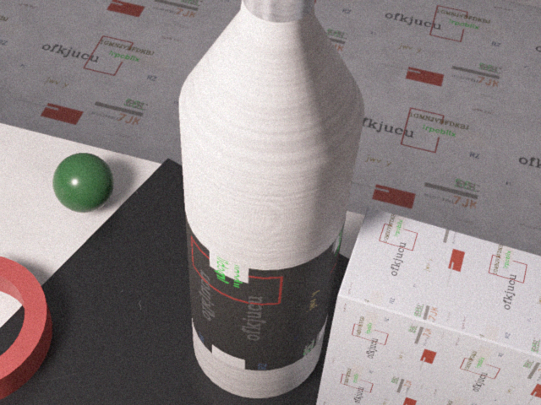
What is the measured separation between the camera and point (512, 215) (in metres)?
1.68

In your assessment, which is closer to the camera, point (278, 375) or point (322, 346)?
point (278, 375)

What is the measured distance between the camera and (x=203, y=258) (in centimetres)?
46.6

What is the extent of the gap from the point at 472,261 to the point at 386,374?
0.08m

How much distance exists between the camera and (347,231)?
658 millimetres

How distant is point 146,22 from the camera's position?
1974mm

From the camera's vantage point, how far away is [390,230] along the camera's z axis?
460mm

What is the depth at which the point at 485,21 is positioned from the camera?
202.3 centimetres

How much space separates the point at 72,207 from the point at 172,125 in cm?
116.2

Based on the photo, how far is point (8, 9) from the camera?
6.497 ft

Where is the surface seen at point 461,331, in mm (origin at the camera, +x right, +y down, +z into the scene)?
(93, 63, 425)

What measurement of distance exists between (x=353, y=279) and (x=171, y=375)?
191 millimetres

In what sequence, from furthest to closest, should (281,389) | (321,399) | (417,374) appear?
(281,389) > (321,399) > (417,374)

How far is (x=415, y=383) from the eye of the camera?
0.48 m

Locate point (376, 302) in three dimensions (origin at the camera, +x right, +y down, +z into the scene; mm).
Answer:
(53, 50, 433)

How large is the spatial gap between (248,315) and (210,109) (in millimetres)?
145

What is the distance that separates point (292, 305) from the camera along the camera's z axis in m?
0.48

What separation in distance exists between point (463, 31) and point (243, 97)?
172.4 centimetres

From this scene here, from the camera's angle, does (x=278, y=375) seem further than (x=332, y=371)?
Yes

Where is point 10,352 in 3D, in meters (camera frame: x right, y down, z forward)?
(-0.167, 0.096, 0.557)

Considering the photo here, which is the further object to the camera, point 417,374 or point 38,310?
point 38,310

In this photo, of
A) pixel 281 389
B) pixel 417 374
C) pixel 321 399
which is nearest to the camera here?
pixel 417 374

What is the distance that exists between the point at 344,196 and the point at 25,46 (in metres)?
1.62
